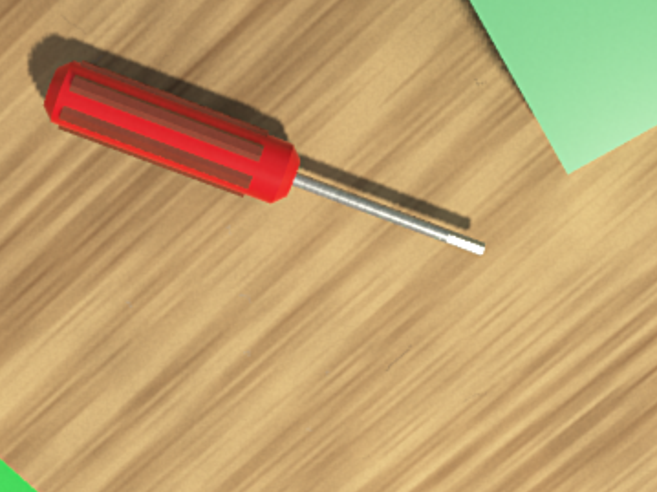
[request] Depth to the surface at [17, 452], please. No need to be exact.
[reply] Somewhere near 41 centimetres.
[request] From the camera, how far is the screwdriver at [200, 143]? No need to be exact.
[reply] It's 36 centimetres away.
[request] How far does the camera sit from the surface at [646, 236]? No need to be exact.
[reply] Its depth is about 39 centimetres.
